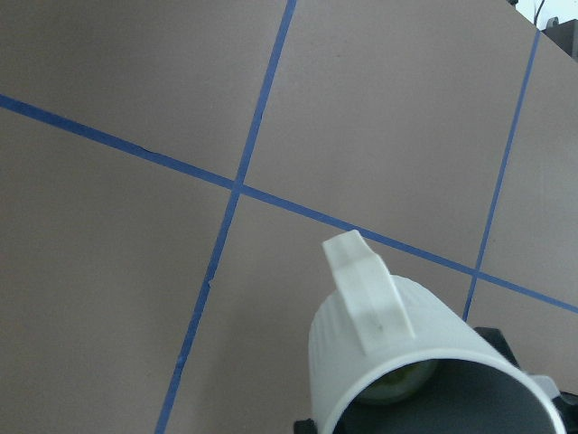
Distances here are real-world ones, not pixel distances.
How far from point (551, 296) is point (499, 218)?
19.6cm

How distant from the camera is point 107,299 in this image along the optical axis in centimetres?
38.9

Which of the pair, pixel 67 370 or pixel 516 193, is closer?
pixel 67 370

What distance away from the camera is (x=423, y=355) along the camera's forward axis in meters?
0.166

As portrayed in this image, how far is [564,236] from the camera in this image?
28.36 inches

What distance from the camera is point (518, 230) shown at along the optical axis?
2.174 feet

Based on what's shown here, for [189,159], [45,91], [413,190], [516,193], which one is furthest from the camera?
[516,193]

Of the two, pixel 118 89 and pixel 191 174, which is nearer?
pixel 118 89

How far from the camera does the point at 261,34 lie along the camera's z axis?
0.446 meters

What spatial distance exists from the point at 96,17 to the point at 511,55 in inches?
22.60

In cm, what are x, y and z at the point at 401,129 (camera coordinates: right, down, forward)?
(14.4, -11.6, 54.2)

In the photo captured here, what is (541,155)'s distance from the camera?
67.9 cm

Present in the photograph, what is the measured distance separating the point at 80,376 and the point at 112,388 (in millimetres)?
31

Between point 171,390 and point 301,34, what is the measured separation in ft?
1.318

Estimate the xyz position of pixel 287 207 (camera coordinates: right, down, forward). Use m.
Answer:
(-0.002, -0.013, 0.472)

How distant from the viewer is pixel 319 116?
1.588 feet

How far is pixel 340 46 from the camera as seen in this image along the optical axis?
0.492 meters

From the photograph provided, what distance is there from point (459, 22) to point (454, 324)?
52.5 cm

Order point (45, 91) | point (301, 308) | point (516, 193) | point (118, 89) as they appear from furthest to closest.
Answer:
point (516, 193) → point (301, 308) → point (118, 89) → point (45, 91)

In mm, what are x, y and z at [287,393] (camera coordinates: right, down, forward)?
(-2, 201, 484)

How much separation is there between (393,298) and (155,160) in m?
0.292

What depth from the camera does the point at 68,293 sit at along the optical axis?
37.5 centimetres

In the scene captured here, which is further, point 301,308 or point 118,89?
point 301,308
